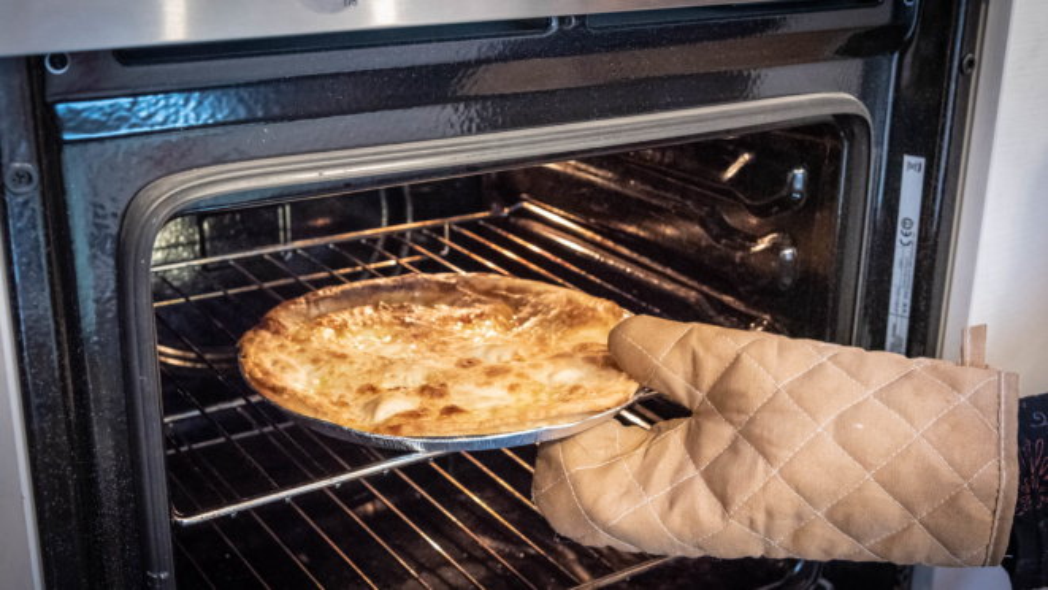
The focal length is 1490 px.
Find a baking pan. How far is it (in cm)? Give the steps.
Location: (465, 438)
Edge pixels: (268, 403), (655, 394)
Span in the image = √((655 - 268)² + (403 - 394)²) = 387 px
Real span ≈ 22.8 cm
Depth = focal length × real span / span in the image = 1490 × 22.8 / 387 = 87.8 cm
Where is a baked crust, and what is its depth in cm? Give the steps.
Location: (439, 356)
Edge pixels: (240, 356), (636, 384)
Span in the image = √((636 - 240)² + (384 - 356)²) = 397 px
Real span ≈ 26.8 cm
Depth = focal length × real span / span in the image = 1490 × 26.8 / 397 = 100.6 cm
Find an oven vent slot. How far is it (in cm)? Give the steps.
Location: (335, 42)
Edge pixels: (116, 57), (550, 26)
Span in the image = √((550 - 116)² + (57 - 26)²) = 435 px
Real span ≈ 22.6 cm
Depth = focal length × real span / span in the image = 1490 × 22.6 / 435 = 77.4 cm
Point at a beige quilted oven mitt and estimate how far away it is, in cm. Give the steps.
Location: (795, 454)
Edge pixels: (543, 449), (1013, 454)
Span in the image = √((1013 - 543)² + (454 - 449)²) = 470 px
Real span ≈ 27.8 cm
Depth = focal length × real span / span in the image = 1490 × 27.8 / 470 = 88.1 cm
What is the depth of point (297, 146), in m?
0.781
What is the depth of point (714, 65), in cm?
88.4
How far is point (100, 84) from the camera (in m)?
0.724
